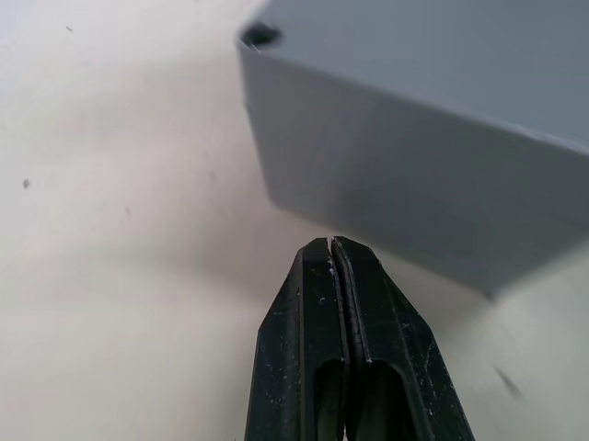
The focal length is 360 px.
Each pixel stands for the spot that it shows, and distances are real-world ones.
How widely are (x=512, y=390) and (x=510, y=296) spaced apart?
0.02 m

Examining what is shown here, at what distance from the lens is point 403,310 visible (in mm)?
65

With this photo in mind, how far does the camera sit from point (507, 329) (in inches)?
3.65

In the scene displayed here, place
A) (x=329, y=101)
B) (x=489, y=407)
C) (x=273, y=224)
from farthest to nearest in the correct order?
(x=273, y=224) > (x=489, y=407) > (x=329, y=101)

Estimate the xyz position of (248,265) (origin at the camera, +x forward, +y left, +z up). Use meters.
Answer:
(0.101, 0.013, -0.013)

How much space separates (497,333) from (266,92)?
0.08 meters

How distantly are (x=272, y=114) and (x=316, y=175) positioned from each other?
0.02 metres

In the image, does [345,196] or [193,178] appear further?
[193,178]

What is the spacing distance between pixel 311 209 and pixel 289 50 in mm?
48

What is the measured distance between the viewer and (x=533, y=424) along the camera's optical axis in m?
0.08

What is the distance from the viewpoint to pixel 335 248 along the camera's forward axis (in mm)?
86

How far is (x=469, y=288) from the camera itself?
0.10 meters

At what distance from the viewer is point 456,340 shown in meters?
0.09

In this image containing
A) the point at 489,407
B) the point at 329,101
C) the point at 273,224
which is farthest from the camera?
the point at 273,224

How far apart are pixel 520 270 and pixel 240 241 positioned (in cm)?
7.2

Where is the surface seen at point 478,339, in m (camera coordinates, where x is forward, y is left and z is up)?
(0.092, -0.047, -0.031)

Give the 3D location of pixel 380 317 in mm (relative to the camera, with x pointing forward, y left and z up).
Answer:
(63, -15, -17)

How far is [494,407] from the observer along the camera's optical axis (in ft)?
0.28

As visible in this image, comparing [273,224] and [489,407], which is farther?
[273,224]

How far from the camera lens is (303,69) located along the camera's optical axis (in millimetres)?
61

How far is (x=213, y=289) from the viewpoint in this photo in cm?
9.8

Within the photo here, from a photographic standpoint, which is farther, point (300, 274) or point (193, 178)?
point (193, 178)
